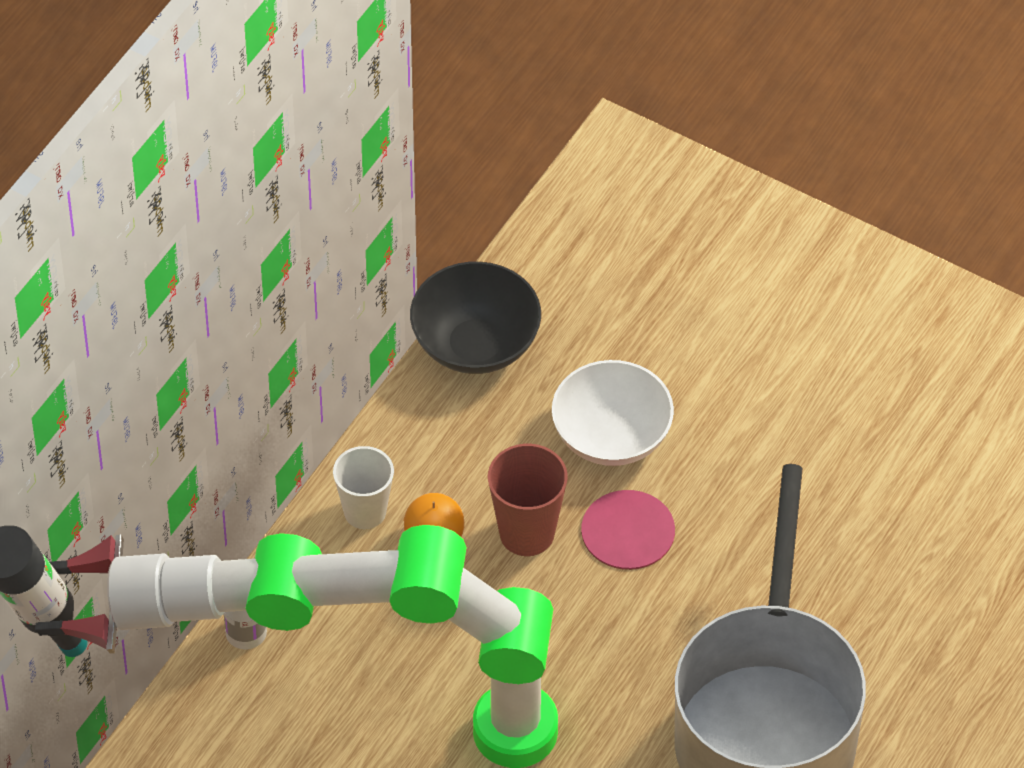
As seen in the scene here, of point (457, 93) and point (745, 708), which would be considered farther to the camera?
point (457, 93)

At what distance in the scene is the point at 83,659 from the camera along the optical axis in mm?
5621

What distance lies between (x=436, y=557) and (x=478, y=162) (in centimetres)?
172.4

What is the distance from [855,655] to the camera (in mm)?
4938

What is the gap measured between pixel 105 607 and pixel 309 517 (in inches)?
20.48

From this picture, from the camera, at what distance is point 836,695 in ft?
16.51

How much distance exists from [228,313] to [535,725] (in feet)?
2.65

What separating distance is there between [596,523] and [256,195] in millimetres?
612

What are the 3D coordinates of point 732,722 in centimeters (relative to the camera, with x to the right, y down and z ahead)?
(23.6, 36.2, 502.0)

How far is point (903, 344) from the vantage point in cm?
531.5

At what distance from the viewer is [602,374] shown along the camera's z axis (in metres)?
5.25

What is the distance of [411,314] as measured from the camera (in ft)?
17.29

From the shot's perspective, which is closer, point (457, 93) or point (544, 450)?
point (544, 450)

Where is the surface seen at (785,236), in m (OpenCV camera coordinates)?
(0.315, -0.170, 5.404)

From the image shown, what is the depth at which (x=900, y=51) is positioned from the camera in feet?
21.41

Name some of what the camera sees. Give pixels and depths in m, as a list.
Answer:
- cup (364, 485): 5.178 m

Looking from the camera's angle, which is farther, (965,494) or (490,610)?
(965,494)

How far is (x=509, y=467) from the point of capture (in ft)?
16.78
